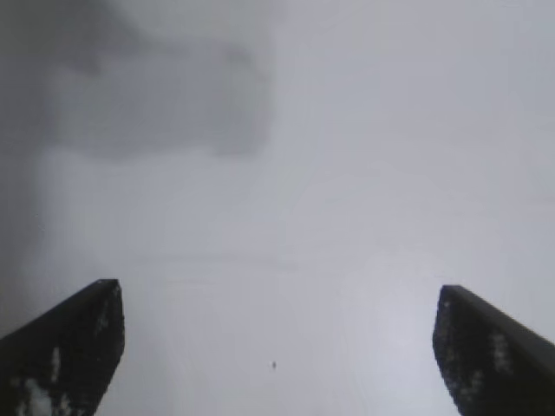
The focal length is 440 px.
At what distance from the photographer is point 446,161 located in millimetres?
258

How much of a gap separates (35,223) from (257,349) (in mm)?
143

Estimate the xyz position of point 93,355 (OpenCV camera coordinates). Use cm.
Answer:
(-4.3, 3.6, 10.3)

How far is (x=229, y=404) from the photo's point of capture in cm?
25.7

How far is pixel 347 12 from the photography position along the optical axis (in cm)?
25.9

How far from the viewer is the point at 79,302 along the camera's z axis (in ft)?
0.331

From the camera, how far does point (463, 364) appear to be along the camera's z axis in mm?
107

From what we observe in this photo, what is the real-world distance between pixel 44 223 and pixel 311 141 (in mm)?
156

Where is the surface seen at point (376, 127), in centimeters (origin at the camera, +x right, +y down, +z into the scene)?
(5.5, -4.0, 25.5)

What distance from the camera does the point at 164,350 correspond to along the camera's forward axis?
0.254 m

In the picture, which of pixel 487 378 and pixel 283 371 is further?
pixel 283 371

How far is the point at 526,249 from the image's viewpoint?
261 millimetres

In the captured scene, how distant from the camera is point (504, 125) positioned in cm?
25.8

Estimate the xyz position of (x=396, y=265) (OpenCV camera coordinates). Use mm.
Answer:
(67, 39, 258)

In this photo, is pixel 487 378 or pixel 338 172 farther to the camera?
pixel 338 172

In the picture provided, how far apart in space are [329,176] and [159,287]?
0.115m

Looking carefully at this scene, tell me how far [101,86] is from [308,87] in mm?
115

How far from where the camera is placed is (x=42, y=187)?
249 millimetres

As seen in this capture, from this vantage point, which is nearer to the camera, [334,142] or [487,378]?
[487,378]

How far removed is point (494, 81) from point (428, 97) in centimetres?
3.7

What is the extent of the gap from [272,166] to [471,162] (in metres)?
0.114
